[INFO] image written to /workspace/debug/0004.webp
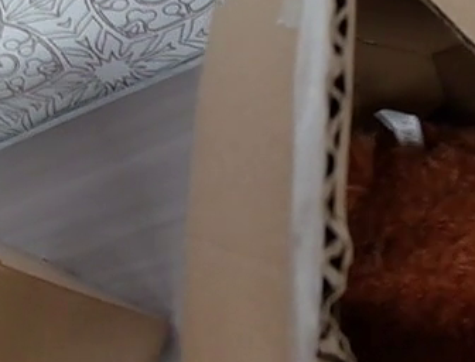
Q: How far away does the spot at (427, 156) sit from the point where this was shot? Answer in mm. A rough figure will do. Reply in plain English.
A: The camera is 226 millimeters from the spot at (427, 156).
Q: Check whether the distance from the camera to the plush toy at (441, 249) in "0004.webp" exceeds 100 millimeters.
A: Yes
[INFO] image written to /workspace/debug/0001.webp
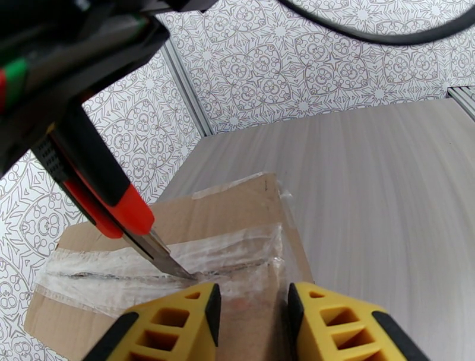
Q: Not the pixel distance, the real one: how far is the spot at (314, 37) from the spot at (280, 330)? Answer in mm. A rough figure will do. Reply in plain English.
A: Estimated: 601 millimeters.
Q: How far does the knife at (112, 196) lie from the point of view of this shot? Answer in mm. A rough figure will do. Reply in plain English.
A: Depth: 77 millimeters.
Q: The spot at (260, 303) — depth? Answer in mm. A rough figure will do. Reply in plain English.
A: That's 92 millimeters.
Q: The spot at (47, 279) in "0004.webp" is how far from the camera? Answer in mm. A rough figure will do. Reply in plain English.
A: Maybe 282 millimeters.
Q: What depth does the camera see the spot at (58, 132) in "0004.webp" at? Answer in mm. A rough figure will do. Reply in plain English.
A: That's 501 millimeters.
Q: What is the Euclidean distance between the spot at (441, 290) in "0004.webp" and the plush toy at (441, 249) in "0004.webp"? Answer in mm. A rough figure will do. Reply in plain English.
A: It's about 16 millimeters.
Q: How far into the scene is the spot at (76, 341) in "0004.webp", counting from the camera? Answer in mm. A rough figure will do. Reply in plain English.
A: 305 millimeters from the camera.
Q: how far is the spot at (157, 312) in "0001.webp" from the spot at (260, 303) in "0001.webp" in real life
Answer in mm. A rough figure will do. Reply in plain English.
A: I'd say 45 millimeters.
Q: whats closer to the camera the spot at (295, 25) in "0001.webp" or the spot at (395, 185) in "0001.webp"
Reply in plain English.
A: That would be the spot at (395, 185) in "0001.webp".
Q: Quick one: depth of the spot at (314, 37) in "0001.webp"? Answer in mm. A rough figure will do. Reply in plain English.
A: About 522 millimeters from the camera.
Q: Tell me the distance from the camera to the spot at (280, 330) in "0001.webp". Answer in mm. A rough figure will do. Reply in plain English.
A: Estimated at 82 millimeters.
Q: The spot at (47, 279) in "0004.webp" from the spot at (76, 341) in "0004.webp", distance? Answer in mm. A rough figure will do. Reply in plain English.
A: Roughly 45 millimeters in a straight line.
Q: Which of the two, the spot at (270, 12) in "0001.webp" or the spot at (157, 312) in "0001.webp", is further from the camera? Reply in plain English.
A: That would be the spot at (270, 12) in "0001.webp".
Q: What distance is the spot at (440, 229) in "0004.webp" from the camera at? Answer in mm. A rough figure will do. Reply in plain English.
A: It's roughly 218 millimeters from the lens.
